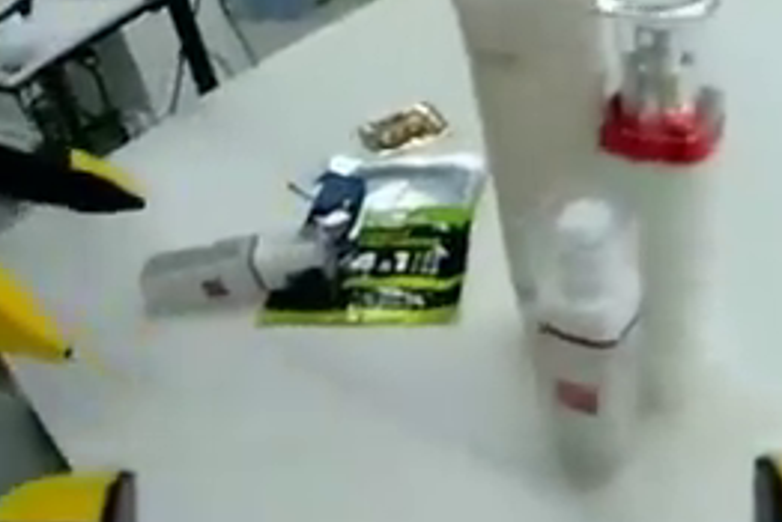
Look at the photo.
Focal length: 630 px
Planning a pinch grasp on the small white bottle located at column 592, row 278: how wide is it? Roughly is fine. ~1 in
